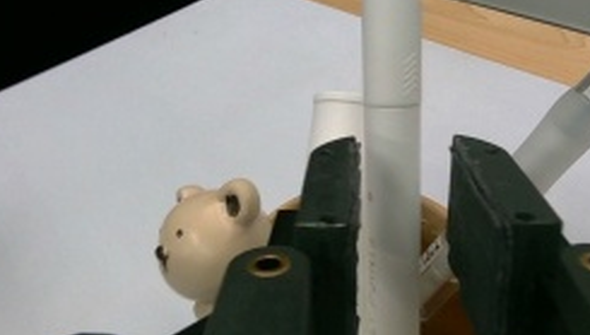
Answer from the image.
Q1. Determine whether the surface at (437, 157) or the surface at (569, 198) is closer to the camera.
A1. the surface at (569, 198)

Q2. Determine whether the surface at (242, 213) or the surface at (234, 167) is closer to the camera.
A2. the surface at (242, 213)

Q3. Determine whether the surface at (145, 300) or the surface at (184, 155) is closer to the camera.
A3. the surface at (145, 300)

